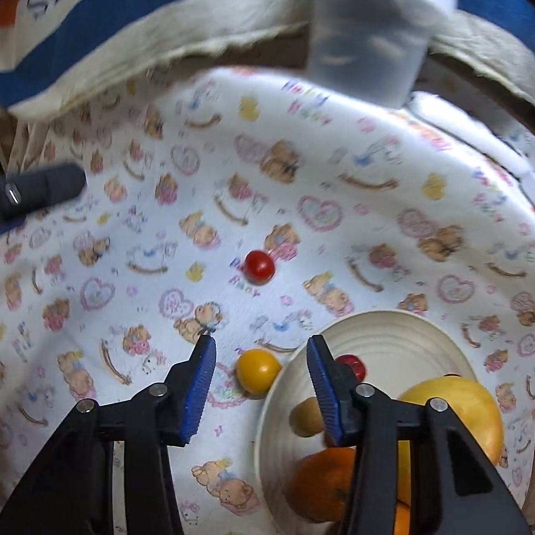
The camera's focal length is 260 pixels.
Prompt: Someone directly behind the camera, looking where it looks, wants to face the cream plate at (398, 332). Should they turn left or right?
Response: right

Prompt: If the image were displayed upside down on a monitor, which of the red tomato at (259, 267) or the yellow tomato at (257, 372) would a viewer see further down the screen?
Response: the red tomato

